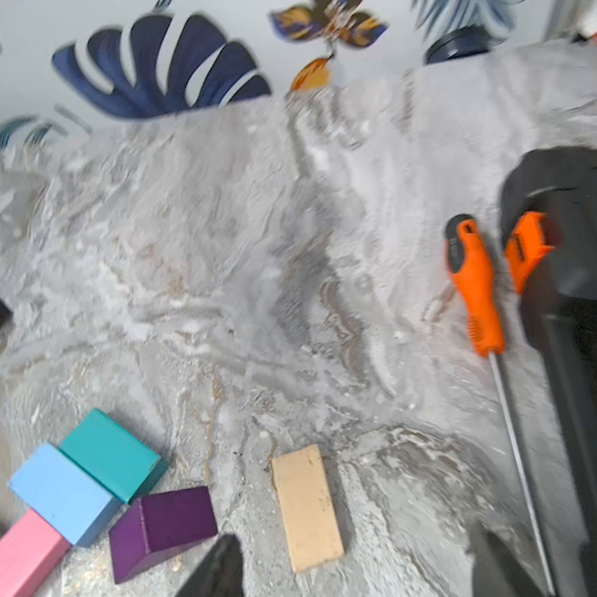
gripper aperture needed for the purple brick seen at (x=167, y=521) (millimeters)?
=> About 34 millimeters
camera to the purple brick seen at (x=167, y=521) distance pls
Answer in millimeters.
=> About 246 millimeters
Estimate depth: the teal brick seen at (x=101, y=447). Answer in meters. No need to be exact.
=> About 0.27 meters
